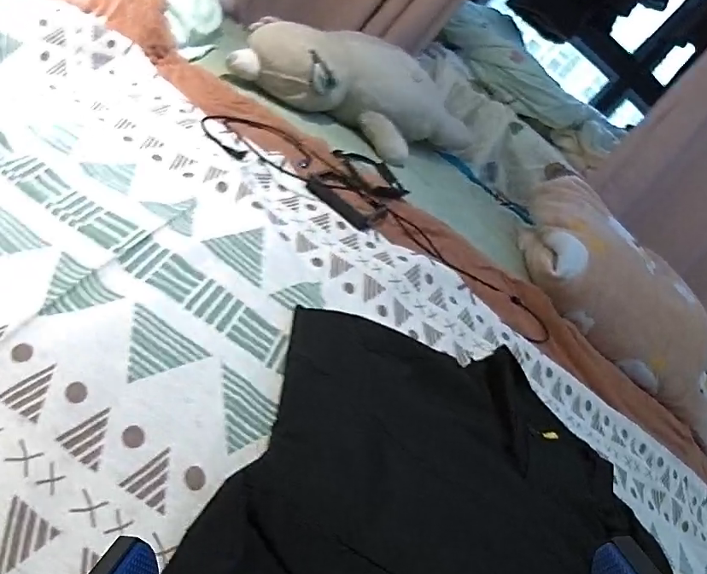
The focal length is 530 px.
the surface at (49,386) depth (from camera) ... 0.270 metres
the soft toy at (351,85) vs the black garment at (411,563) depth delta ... 0.691 metres
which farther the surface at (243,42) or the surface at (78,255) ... the surface at (243,42)
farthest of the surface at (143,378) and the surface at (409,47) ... the surface at (409,47)
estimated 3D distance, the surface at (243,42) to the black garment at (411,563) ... 1.163 metres
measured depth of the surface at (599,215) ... 1.051 metres
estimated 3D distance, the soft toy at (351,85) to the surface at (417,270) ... 0.516 metres
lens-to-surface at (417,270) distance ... 0.667 metres
